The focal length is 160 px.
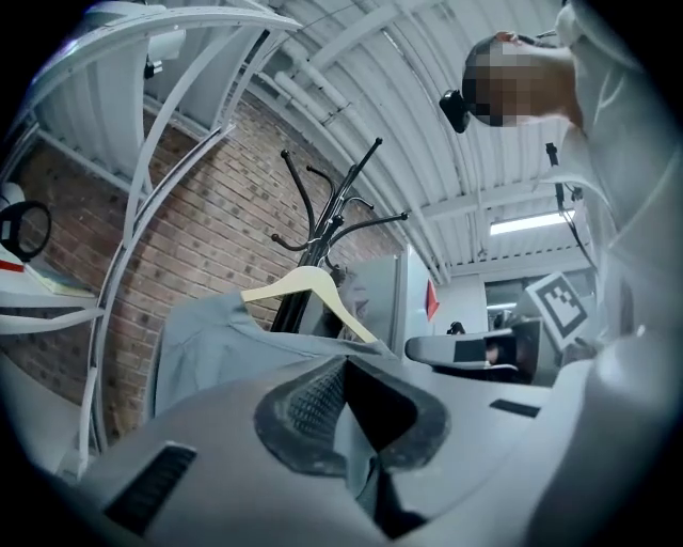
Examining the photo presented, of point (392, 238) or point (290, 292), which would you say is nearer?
point (290, 292)

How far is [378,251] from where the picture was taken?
1.669 m

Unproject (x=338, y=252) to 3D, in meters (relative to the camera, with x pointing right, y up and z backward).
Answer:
(-0.035, 0.176, -1.206)

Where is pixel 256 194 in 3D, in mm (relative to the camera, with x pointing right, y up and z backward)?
(-471, 441, -761)

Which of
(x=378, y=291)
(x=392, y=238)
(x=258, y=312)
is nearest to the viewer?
(x=378, y=291)

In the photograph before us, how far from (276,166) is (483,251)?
2.893 metres

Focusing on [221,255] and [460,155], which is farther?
[460,155]

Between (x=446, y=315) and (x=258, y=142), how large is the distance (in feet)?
12.190

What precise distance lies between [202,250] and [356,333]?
713 mm

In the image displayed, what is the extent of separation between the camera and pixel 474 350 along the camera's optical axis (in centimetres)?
12.2

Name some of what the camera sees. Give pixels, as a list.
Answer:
- hanger [312, 277]

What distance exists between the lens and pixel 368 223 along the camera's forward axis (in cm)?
41.8

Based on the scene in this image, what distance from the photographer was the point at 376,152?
1.096 meters

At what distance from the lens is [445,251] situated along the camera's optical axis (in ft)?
8.902

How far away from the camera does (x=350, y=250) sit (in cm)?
131.5

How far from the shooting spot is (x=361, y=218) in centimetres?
150.0

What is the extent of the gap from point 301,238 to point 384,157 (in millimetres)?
957

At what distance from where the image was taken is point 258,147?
771 mm
